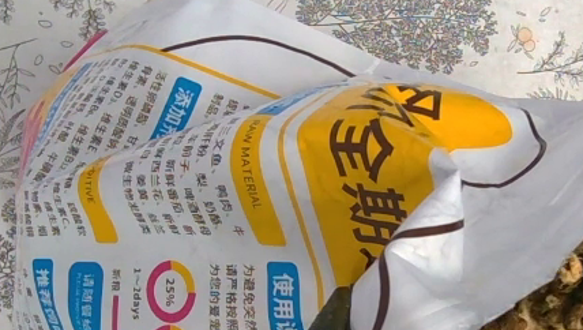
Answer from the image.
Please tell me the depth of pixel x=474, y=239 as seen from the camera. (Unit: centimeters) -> 10.9
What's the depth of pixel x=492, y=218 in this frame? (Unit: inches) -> 4.4
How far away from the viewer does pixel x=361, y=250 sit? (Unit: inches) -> 5.5
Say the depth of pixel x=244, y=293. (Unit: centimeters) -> 16.6
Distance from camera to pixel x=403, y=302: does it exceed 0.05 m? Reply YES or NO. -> YES
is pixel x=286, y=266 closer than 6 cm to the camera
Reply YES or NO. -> NO
